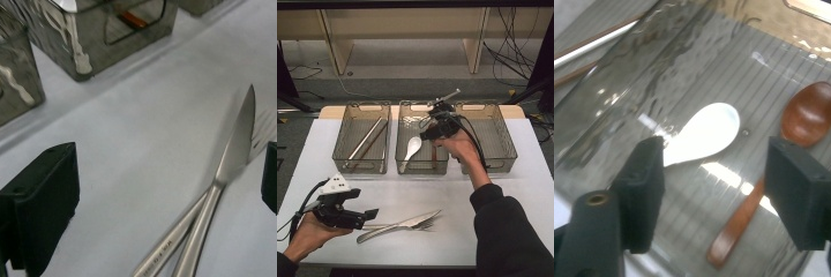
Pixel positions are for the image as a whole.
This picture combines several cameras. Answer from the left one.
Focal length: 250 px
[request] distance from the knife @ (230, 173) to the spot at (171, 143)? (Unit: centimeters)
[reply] 5.8 centimetres
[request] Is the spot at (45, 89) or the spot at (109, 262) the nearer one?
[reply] The spot at (109, 262)
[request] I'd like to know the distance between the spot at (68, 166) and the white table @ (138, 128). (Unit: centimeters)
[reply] 15.3 centimetres
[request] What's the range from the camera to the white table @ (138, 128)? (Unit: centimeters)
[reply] 23.8 centimetres
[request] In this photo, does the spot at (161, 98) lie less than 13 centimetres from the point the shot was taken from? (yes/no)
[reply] No
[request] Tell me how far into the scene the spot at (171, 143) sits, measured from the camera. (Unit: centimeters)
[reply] 23.2 centimetres
